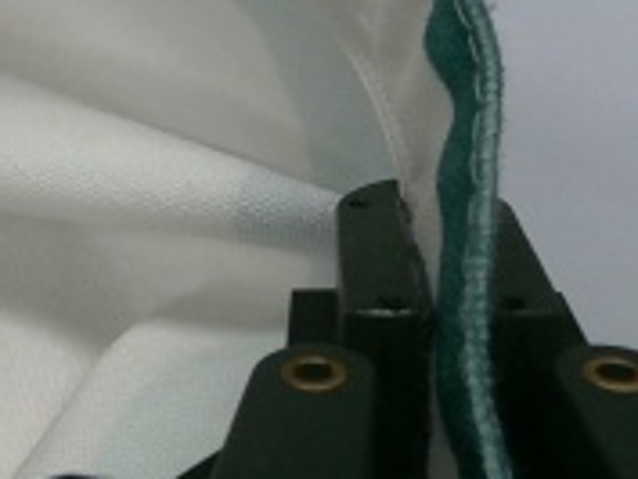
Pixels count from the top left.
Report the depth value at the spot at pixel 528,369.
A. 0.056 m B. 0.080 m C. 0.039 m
B.
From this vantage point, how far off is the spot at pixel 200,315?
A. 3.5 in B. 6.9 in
B.
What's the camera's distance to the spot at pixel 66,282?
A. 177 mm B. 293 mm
A.
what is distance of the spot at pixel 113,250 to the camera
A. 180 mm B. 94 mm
A.
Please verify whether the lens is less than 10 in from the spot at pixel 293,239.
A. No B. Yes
B.
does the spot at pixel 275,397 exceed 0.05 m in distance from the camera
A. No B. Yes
B.
